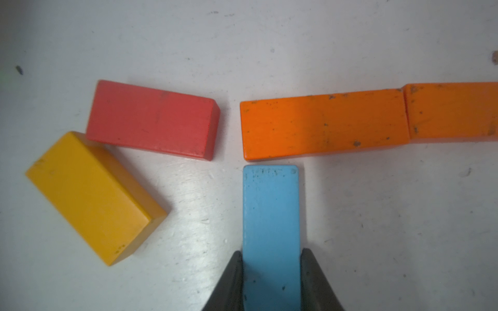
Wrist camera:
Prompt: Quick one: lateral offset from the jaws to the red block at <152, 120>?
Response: left: 6 centimetres

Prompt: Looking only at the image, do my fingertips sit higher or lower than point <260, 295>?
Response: higher

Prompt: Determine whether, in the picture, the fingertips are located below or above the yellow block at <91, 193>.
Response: below

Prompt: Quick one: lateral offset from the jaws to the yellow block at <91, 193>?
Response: left: 9 centimetres

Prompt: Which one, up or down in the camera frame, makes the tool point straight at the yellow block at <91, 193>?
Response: up

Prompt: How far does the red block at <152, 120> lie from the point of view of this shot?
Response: approx. 9 centimetres

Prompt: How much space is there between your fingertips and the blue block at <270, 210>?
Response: approx. 3 centimetres

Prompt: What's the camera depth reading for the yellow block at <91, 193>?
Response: approx. 8 centimetres

